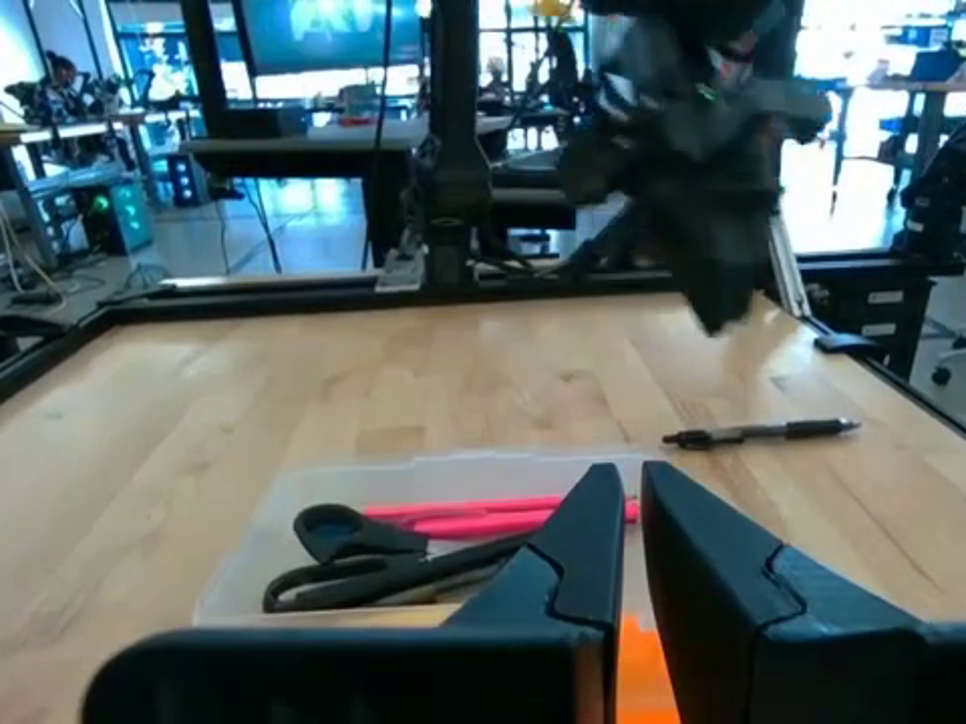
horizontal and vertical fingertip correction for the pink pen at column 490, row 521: 5.0 cm to the left, then 13.6 cm down.
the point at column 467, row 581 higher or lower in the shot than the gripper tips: Lower.
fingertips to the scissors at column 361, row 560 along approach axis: 17.0 cm.
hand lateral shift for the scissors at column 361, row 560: 11.0 cm to the left.
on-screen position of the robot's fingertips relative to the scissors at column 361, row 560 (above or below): Above.
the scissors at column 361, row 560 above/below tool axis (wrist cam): 14.1 cm down.
